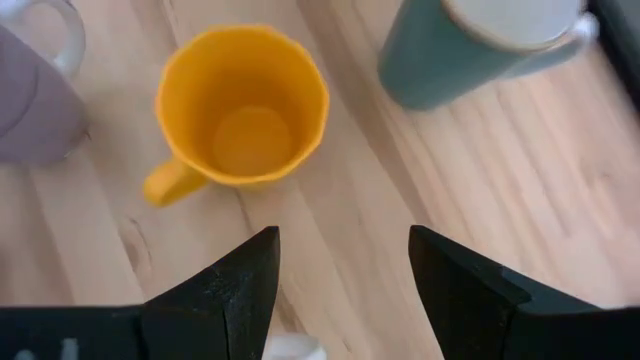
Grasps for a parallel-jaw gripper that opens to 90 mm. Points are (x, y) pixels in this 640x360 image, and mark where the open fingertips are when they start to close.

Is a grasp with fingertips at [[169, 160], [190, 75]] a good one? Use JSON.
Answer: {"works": false, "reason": "too_narrow"}

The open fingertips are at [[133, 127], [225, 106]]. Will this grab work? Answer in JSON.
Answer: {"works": true}

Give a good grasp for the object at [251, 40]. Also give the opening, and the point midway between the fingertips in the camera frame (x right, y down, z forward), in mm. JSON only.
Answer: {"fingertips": [[237, 166], [246, 206]], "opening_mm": 25, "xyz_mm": [-45, 2, 193]}

